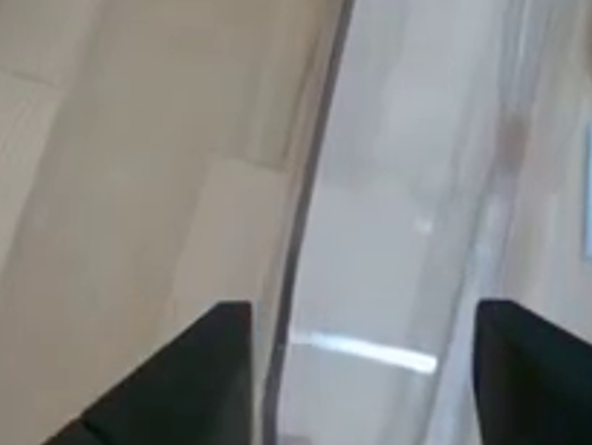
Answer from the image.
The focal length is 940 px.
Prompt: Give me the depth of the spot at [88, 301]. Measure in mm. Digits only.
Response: 262

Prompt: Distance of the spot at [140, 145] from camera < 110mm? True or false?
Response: False

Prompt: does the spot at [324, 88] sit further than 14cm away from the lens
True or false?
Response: True

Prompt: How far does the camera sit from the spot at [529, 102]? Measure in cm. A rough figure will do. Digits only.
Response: 30

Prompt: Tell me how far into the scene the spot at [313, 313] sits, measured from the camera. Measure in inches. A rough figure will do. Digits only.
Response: 11

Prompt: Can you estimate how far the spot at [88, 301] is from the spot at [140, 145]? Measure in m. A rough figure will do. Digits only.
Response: 0.05

